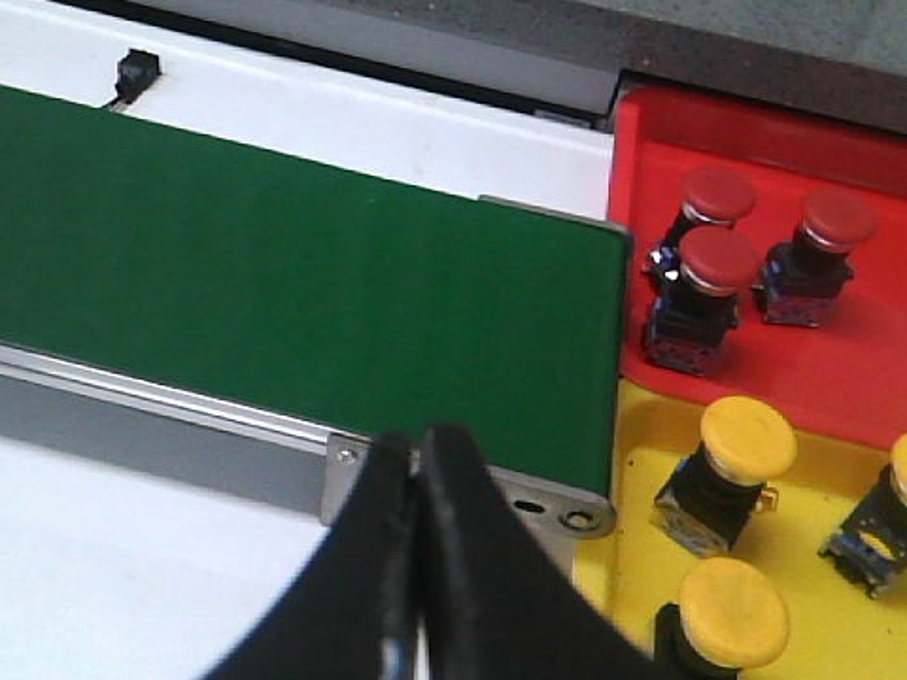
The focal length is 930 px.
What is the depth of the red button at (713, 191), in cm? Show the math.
True size: about 3.7 cm
Edge pixels: (684, 176), (751, 210)
Size in the image = sqrt((751 - 684)^2 + (210 - 176)^2) = 75 px
Distance from the camera = focal length * true size / size in the image = 930 * 3.7 / 75 = 45.9 cm
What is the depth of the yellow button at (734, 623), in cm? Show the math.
True size: about 3.5 cm
Edge pixels: (734, 560), (734, 667)
Size in the image = 667 - 560 = 107 px
Distance from the camera = focal length * true size / size in the image = 930 * 3.5 / 107 = 30.4 cm
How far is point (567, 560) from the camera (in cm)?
39.5
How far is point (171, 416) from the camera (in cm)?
37.3
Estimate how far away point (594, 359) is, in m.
0.399
